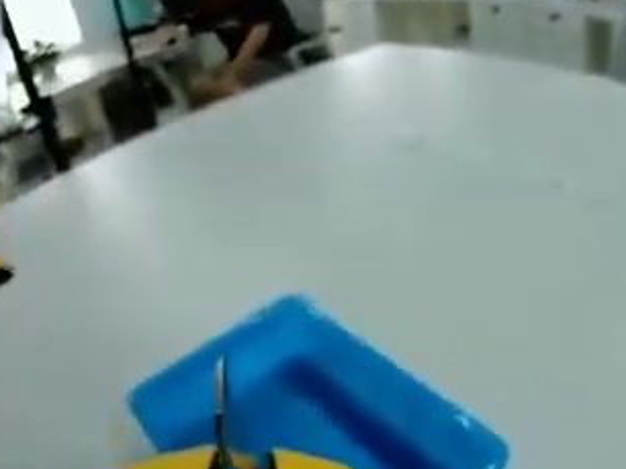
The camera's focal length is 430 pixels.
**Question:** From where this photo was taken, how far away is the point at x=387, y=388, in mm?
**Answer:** About 224 mm.

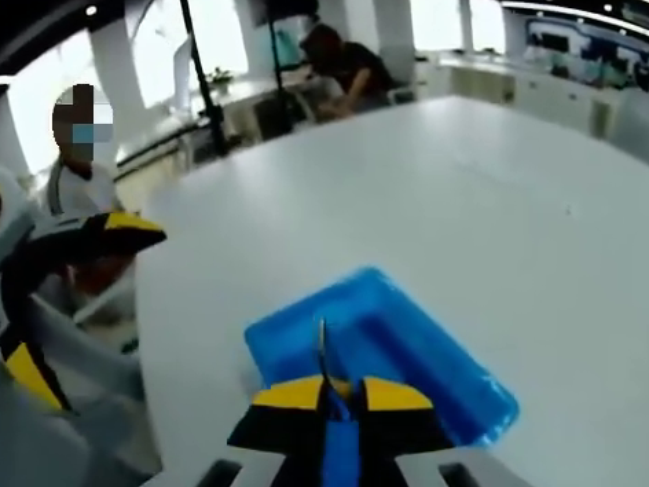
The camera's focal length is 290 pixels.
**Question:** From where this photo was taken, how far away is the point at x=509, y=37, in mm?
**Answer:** About 3674 mm.

